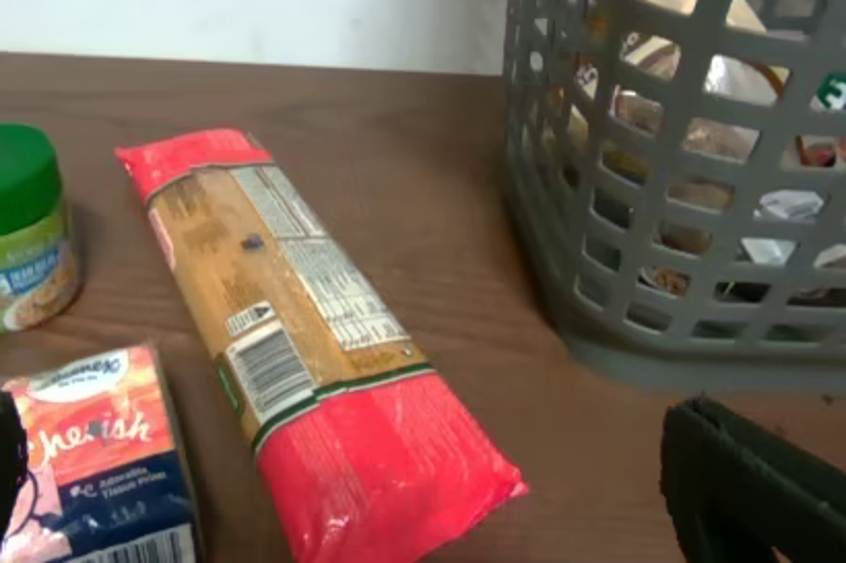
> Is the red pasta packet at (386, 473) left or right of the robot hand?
Hmm, right.
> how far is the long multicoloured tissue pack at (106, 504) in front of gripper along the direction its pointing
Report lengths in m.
0.068 m.
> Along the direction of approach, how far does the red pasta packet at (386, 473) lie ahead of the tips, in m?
0.099 m in the pointing direction.
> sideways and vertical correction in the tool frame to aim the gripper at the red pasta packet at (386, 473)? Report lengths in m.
Go 0.016 m right and 0.122 m down.
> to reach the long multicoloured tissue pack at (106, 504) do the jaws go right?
Nope.
